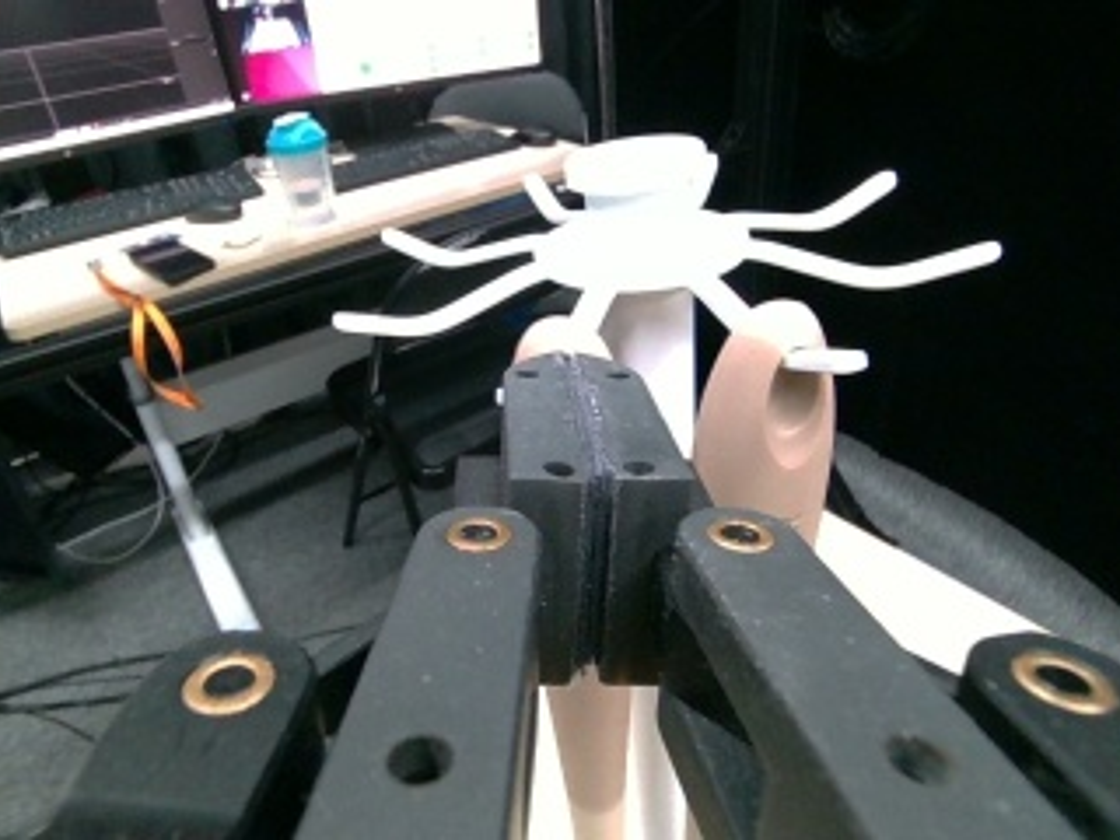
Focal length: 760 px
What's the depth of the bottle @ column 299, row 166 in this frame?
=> ~115.7 centimetres
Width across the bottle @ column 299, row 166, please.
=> ~8.4 centimetres
